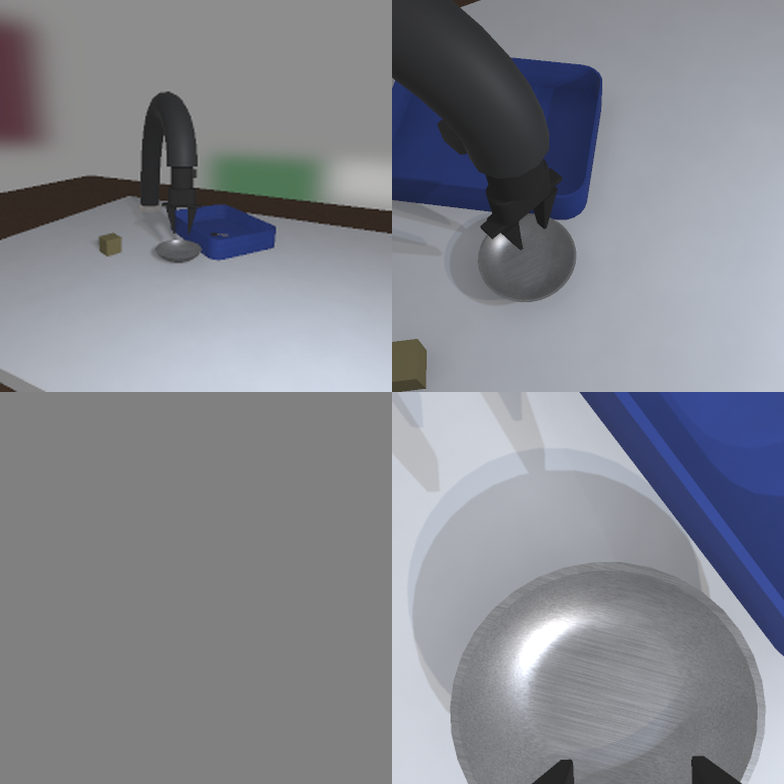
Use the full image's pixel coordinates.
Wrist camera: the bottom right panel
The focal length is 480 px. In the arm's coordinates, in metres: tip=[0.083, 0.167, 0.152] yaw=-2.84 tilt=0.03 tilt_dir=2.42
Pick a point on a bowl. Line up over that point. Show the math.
Bowl: at (608, 703)
Going straight down, the gripper lands at: (627, 705)
Error right in the picture ≈ -0.008 m
Error up in the picture ≈ 0.001 m
Picture right, in the arm's axes = (cos(yaw), sin(yaw)) = (cos(-2.84), sin(-2.84)) = (-0.955, -0.297)
Picture up, in the arm's axes = (-sin(yaw), cos(yaw)) = (0.297, -0.955)
Move = error right · picture right + error up · picture up = -0.008 · (-0.955, -0.297) + 0.001 · (0.297, -0.955) = (0.008, 0.001) m
New position = tip + move = (0.083, 0.167) + (0.008, 0.001) = (0.091, 0.168) m
Length of the move = √(0.008² + 0.001²) = 0.008 m
Lined up before moving (within 0.02 m)? 0.008 < 0.02, so yes
